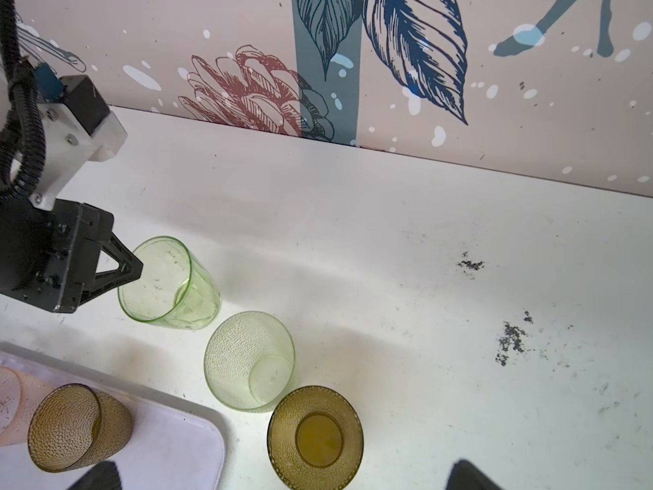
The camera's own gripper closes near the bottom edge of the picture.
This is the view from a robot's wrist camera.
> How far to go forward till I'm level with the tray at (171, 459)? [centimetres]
The approach-axis offset between the TCP and the tray is 18.5 cm.
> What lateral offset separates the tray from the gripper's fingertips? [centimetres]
The lateral move that lines the hand up with the tray is 12.0 cm to the left.
